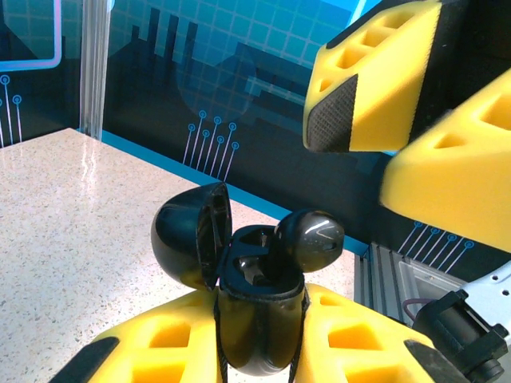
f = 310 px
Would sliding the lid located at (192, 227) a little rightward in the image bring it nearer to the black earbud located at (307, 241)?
yes
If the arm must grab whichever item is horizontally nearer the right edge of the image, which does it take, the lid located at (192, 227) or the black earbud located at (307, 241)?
the black earbud
